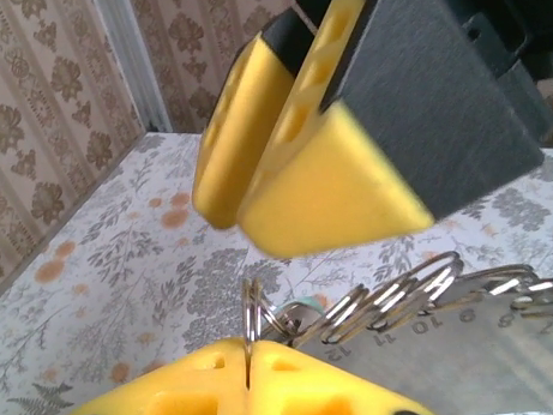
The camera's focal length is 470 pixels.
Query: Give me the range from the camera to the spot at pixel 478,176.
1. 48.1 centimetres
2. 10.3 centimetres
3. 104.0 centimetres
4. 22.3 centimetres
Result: 2. 10.3 centimetres
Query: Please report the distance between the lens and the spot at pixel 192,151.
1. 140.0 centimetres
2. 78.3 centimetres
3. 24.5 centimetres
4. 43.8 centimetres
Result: 2. 78.3 centimetres
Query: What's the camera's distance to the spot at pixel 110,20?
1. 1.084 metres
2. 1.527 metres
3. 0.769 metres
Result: 3. 0.769 metres
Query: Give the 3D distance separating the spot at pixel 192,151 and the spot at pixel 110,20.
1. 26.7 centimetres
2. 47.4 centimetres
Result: 1. 26.7 centimetres
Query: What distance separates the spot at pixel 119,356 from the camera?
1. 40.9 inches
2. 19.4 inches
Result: 2. 19.4 inches
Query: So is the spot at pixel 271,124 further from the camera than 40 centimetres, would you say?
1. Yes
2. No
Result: 2. No
